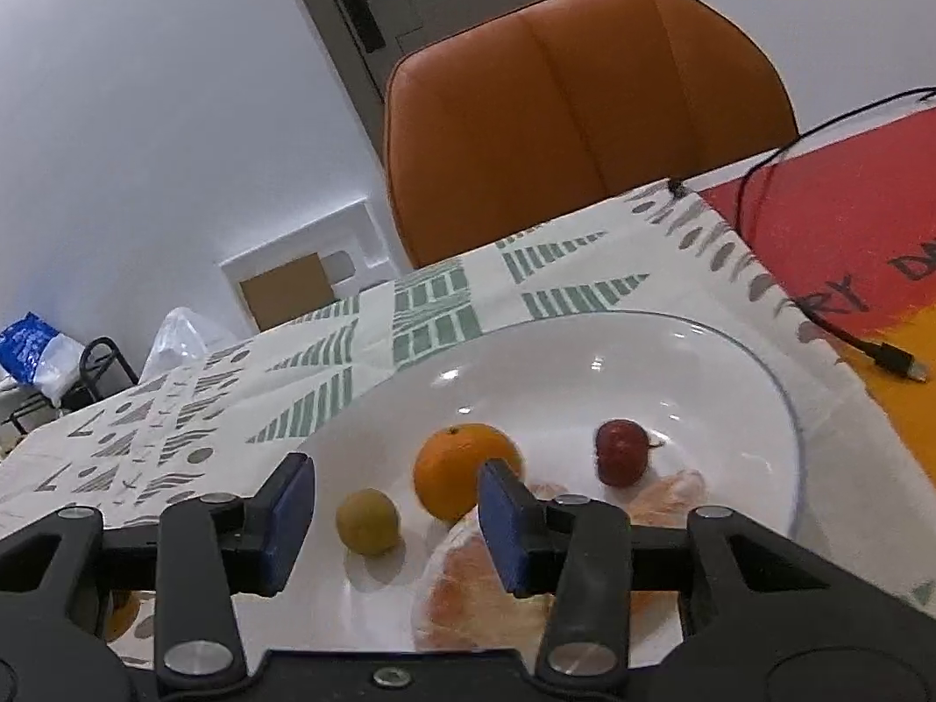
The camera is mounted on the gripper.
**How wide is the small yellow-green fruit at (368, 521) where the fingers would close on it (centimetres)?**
The true width of the small yellow-green fruit at (368, 521) is 2.5 centimetres.

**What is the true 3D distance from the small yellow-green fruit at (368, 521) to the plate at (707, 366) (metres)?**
Between the small yellow-green fruit at (368, 521) and the plate at (707, 366), the distance is 0.141 metres.

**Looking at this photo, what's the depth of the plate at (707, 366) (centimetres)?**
The plate at (707, 366) is at a depth of 22.0 centimetres.

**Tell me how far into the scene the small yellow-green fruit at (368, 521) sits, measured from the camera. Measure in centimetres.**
The small yellow-green fruit at (368, 521) is at a depth of 24.5 centimetres.

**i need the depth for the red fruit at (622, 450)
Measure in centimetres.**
The red fruit at (622, 450) sits 21.9 centimetres from the camera.

